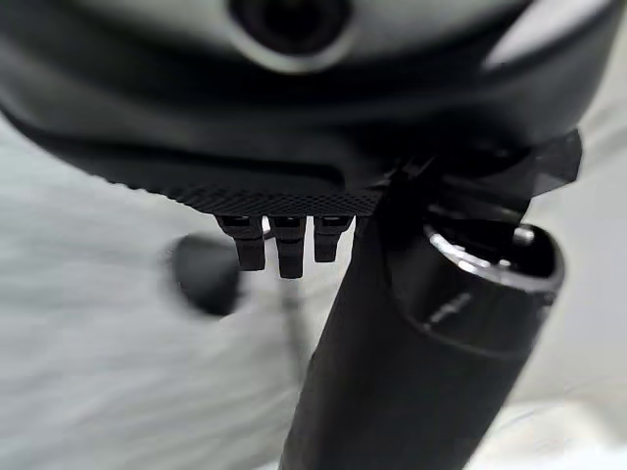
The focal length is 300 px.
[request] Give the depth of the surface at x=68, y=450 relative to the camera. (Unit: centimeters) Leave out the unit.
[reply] 23.5
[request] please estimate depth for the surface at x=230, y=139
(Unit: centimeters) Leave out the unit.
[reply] 5.8
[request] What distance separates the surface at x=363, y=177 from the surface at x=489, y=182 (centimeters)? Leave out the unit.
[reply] 2.7
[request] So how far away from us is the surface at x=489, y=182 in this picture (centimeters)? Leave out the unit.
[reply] 6.4
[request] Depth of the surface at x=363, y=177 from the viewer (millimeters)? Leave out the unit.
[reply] 69
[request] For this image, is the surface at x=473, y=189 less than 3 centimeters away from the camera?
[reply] no
